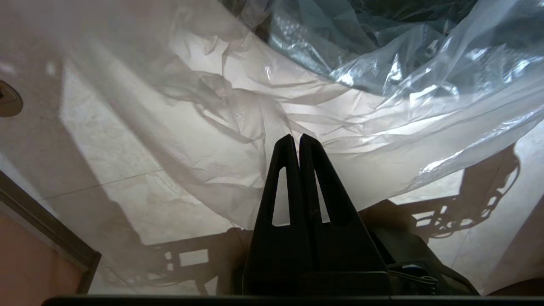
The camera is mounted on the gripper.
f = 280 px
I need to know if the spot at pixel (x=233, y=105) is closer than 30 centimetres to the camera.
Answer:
no
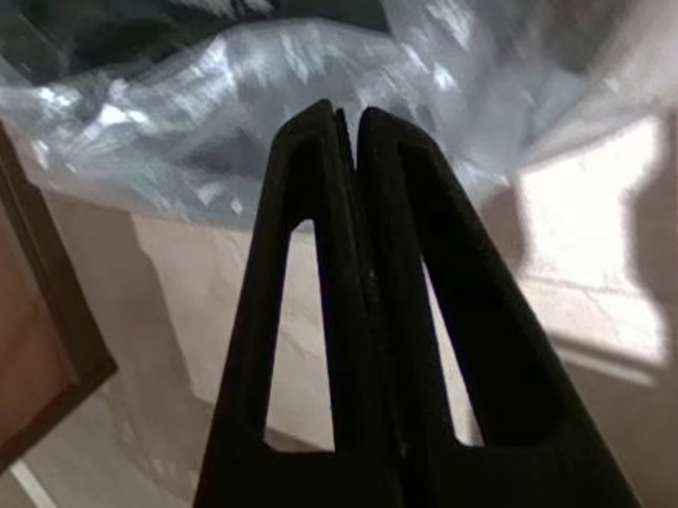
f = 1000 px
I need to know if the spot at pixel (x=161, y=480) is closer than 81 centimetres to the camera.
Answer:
no
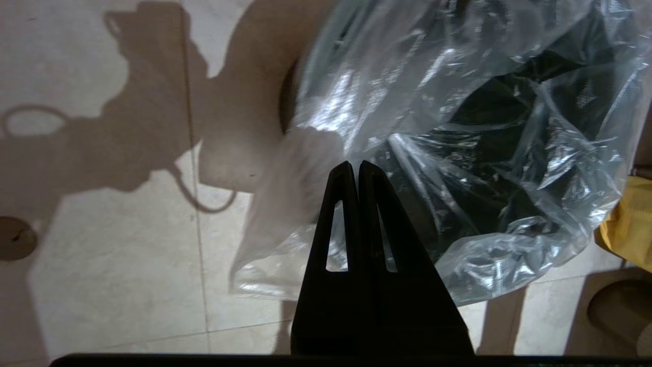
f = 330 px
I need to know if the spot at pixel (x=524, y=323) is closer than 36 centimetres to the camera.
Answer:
no
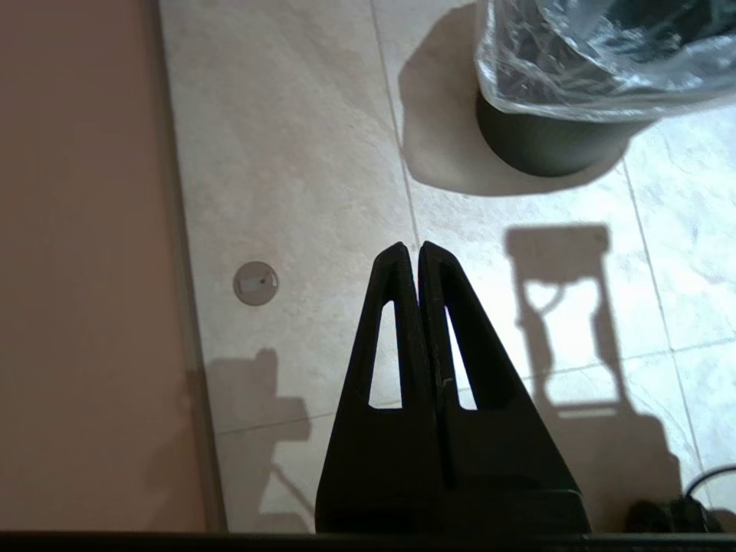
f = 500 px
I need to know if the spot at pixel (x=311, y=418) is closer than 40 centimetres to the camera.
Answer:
no
